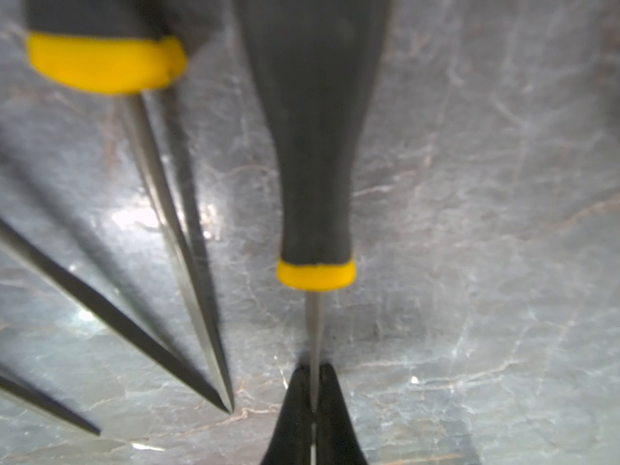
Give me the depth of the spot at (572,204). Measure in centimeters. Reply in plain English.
It's 6.0 cm away.
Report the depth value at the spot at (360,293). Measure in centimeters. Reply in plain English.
It's 7.4 cm away.
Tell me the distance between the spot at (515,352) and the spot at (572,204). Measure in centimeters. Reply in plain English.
The distance is about 5.9 cm.
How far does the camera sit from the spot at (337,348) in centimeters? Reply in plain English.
I'd say 8.8 cm.
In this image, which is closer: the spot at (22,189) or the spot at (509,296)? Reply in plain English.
the spot at (22,189)
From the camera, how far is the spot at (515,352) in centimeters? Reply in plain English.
Depth: 9.4 cm.
